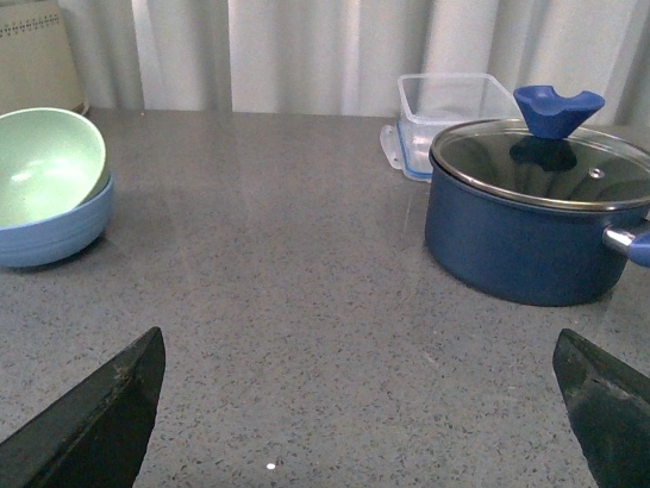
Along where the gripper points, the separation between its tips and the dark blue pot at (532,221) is 20.4 cm.
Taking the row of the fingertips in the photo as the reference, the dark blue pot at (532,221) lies above it.
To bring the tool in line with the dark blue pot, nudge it right.
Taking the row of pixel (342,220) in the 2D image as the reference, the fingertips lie below it.
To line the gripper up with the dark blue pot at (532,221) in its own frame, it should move 14.0 cm right and 8.2 cm down.
